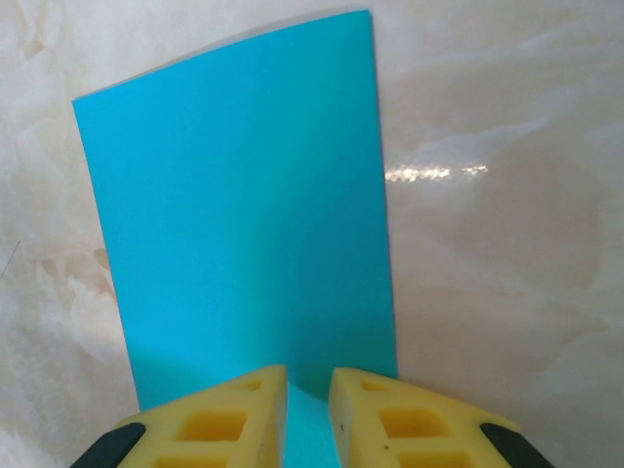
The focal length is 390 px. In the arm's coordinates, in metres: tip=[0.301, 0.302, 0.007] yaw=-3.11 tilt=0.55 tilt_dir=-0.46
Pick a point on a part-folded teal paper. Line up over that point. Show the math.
Part-folded teal paper: at (235, 158)
Where the gripper would land: (316, 381)
Offset right in the image ≈ -0.020 m
Offset up in the image ≈ 0.054 m
Image right, in the arm's axes = (cos(yaw), sin(yaw)) = (cos(-3.11), sin(-3.11)) = (-1.000, -0.032)
Image up, in the arm's axes = (-sin(yaw), cos(yaw)) = (0.032, -1.000)
Move = offset right * image right + offset up * image up = -0.020 * (-1.000, -0.032) + 0.054 * (0.032, -1.000) = (0.022, -0.053) m
Goal = tip + move = (0.301, 0.302) + (0.022, -0.053) = (0.323, 0.249) m
Distance to move = sqrt(0.022^2 + (-0.053)^2) = 0.057 m
Lined up before moving (within 0.02 m)? 0.057 >= 0.02, so no
